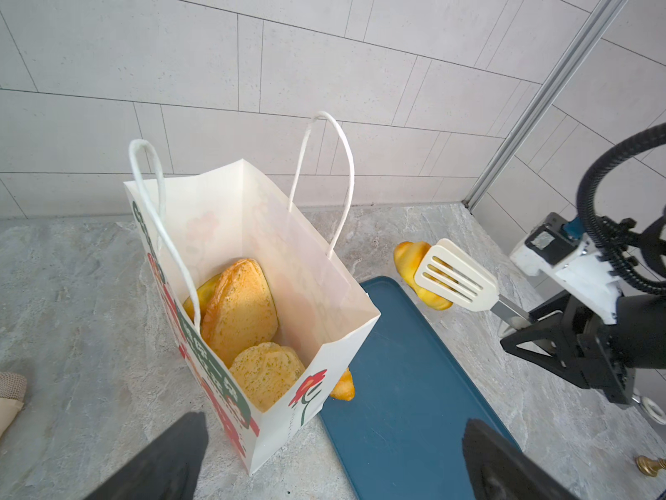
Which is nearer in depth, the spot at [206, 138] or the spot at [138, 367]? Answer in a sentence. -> Weighing the spot at [206, 138] against the spot at [138, 367] for camera distance, the nearer is the spot at [138, 367].
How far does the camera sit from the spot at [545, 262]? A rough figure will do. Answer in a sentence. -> The estimated depth of the spot at [545, 262] from the camera is 25 centimetres.
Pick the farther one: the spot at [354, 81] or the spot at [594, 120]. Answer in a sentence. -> Seen from the camera, of the spot at [354, 81] and the spot at [594, 120] the further one is the spot at [594, 120].
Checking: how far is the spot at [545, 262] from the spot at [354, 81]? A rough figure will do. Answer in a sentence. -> The spot at [545, 262] and the spot at [354, 81] are 46 centimetres apart.
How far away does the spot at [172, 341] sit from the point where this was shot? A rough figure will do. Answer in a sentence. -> From the viewpoint of this photo, the spot at [172, 341] is 42 centimetres away.
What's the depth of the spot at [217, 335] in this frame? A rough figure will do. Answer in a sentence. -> The z-distance from the camera to the spot at [217, 335] is 32 centimetres.
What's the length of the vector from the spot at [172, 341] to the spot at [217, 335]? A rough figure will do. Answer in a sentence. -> A straight line from the spot at [172, 341] to the spot at [217, 335] would be 15 centimetres long.
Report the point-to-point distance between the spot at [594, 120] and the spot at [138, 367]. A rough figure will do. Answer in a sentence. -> Measured point to point, the spot at [594, 120] and the spot at [138, 367] are 100 centimetres apart.
